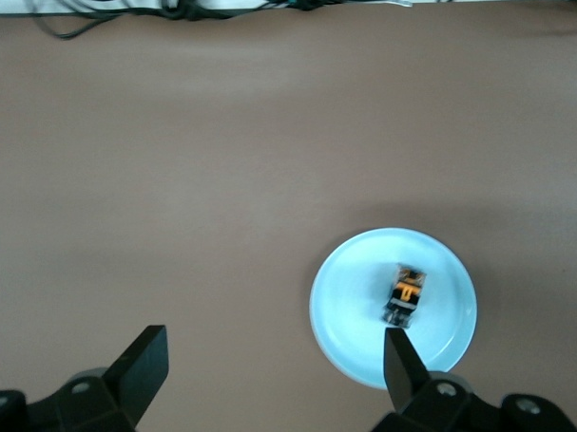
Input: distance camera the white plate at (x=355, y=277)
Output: 43.4 centimeters
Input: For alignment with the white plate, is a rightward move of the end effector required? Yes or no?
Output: yes
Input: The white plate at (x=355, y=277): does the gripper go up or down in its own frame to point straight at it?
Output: down
